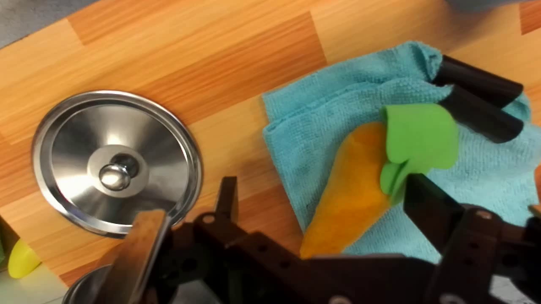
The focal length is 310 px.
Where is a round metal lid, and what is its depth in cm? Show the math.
Location: (115, 154)
Edges: (37, 182), (193, 140)
Apparent size = √((193 - 37)² + (182 - 140)²) = 162 px
True size ≈ 9.9 cm
Distance from the camera = focal length · true size / apparent size = 310 · 9.9 / 162 = 18.9 cm
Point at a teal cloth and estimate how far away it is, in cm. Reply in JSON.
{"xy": [333, 101], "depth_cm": 17.0}
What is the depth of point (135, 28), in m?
0.163
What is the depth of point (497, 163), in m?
0.178
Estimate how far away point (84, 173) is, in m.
0.190
